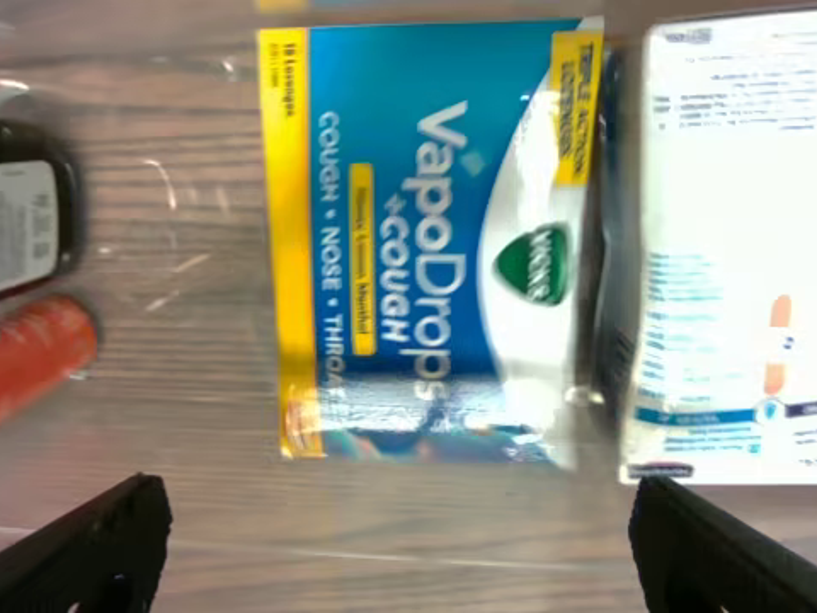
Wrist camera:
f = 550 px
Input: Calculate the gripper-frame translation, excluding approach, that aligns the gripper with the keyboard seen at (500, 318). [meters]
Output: no keyboard visible
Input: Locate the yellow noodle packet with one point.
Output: no yellow noodle packet visible
